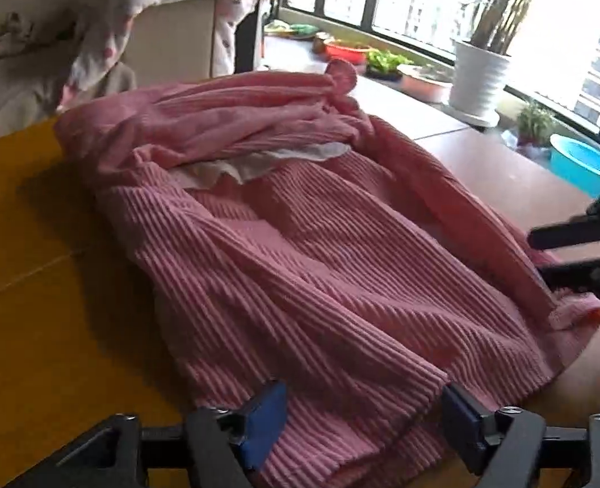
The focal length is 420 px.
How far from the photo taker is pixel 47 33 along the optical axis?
3.444ft

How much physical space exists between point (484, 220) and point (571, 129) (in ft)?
6.34

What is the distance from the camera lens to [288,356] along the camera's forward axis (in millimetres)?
151

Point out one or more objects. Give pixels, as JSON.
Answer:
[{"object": "pink ribbed garment", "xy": [315, 276]}]

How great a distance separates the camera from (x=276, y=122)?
0.32 metres

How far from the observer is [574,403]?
0.17 metres

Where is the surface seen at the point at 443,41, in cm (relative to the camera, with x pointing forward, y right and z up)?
(233.1, 83.9, 128.5)

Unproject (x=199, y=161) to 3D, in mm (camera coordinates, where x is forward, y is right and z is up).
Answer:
(286, -70, 58)

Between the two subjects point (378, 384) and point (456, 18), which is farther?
point (456, 18)

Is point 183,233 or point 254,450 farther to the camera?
point 183,233

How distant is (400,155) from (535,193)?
151 mm

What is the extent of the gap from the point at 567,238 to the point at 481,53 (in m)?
1.77

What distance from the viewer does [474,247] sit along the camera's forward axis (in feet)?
0.79

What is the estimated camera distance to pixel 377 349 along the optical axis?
0.478 ft

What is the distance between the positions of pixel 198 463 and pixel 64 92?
0.94 m

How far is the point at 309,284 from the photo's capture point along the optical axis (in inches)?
6.75

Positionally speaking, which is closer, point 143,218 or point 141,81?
point 143,218

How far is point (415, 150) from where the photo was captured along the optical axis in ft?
0.99
